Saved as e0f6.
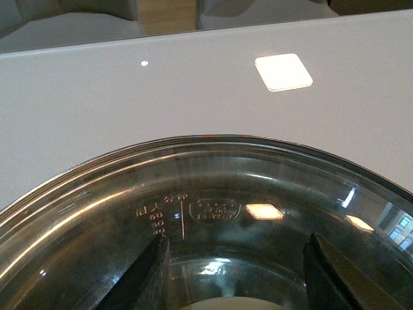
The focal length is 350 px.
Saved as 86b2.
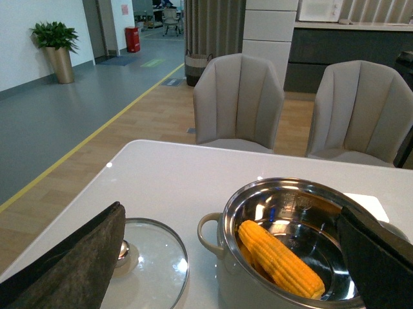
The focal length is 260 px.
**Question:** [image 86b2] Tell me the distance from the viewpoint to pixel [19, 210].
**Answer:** 1667 millimetres

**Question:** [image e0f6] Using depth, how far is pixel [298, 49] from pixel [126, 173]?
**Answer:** 394 millimetres

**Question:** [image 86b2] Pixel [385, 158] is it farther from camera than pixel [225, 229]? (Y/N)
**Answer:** Y

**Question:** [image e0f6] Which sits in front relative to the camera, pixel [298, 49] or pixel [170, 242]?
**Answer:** Pixel [170, 242]

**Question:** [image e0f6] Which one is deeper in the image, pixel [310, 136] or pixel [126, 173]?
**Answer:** Pixel [310, 136]

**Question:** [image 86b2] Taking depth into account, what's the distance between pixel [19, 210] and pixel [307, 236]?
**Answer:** 1865 millimetres

